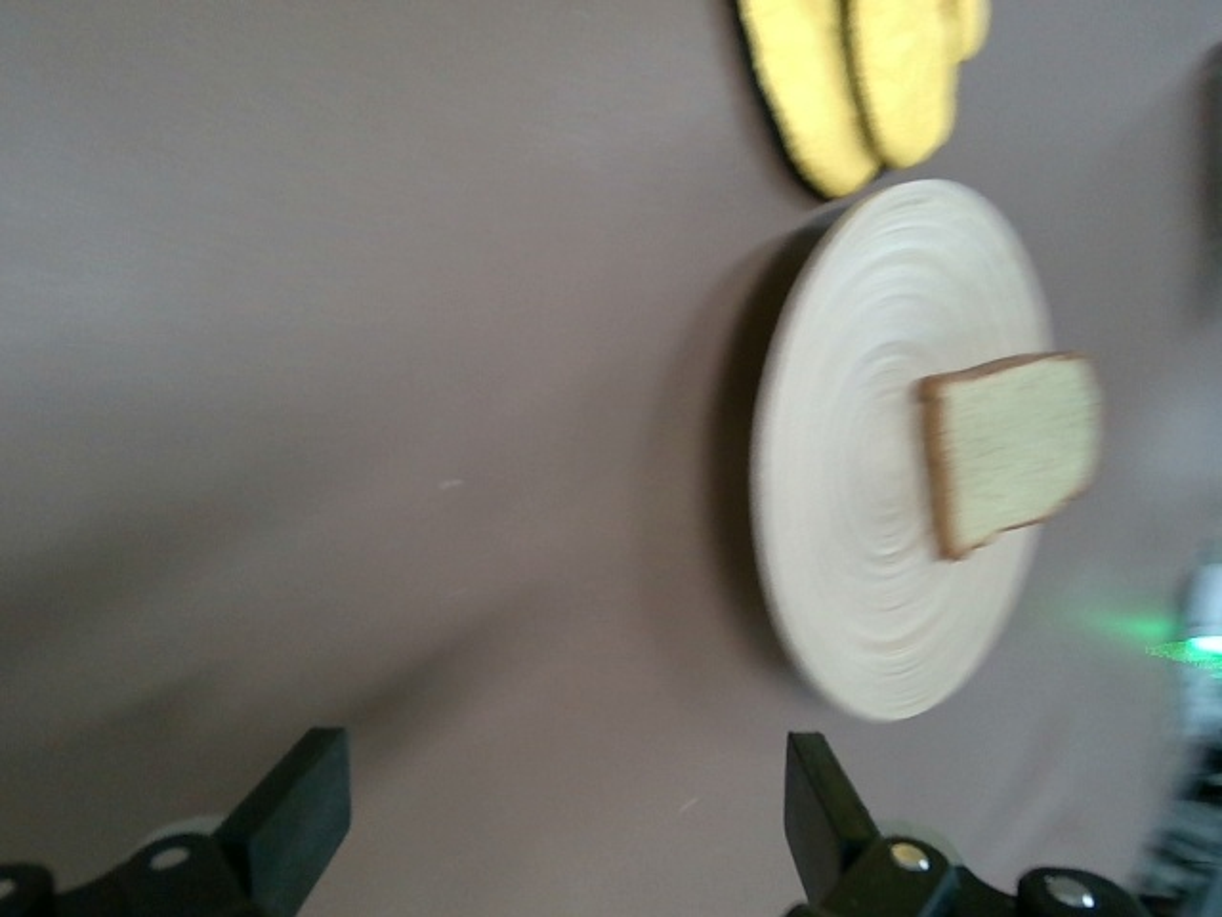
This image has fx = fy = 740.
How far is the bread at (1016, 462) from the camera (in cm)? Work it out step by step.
Real size ≈ 11.0 cm
Opposite edges: (1005, 359), (1024, 524)
Size in the image = √((1024 - 1005)² + (524 - 359)²) = 166 px
Depth = focal length × real size / size in the image = 740 × 11.0 / 166 = 49.0 cm
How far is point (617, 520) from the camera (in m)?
0.324
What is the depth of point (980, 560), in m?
0.495
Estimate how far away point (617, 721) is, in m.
0.333
